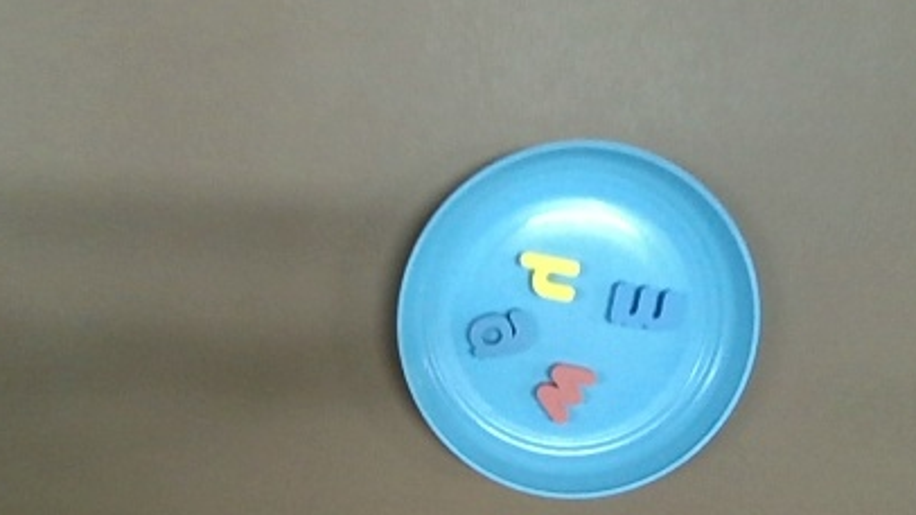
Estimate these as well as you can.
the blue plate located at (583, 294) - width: 196 mm
